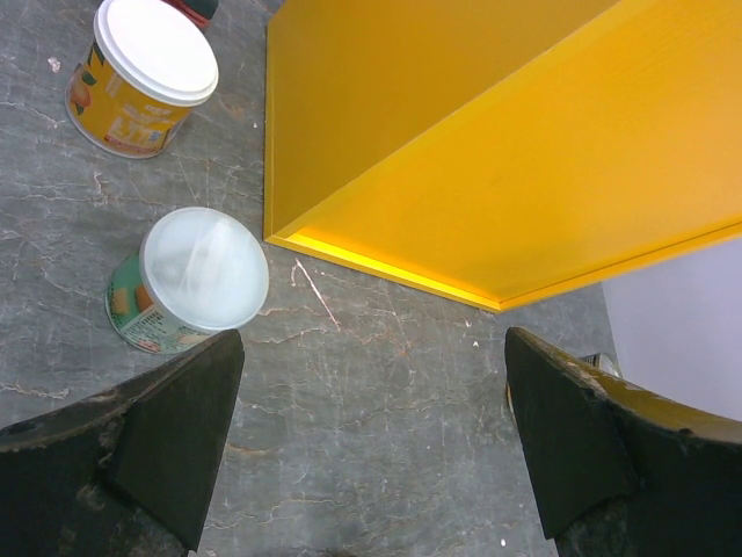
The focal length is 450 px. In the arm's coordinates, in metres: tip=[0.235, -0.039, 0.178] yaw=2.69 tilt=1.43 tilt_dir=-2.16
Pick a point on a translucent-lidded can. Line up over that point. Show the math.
Translucent-lidded can: at (194, 283)
Where the gripper would land: (158, 414)
Gap right in the picture ≈ -0.022 m (measured in the arm's xy plane; from this camera angle, the point appears right of the landing spot)
Gap up in the picture ≈ 0.050 m
Picture right, in the arm's axes = (cos(yaw), sin(yaw)) = (cos(2.69), sin(2.69)) = (-0.900, 0.436)
Picture up, in the arm's axes = (-sin(yaw), cos(yaw)) = (-0.436, -0.900)
Move = gap right * picture right + gap up * picture up = -0.022 * (-0.900, 0.436) + 0.050 * (-0.436, -0.900) = (-0.002, -0.055) m
Target = tip + move = (0.235, -0.039) + (-0.002, -0.055) = (0.233, -0.094) m
Length of the move = sqrt((-0.002)^2 + (-0.055)^2) = 0.055 m
Lined up before the move (within 0.02 m)? 0.055 >= 0.02, so no
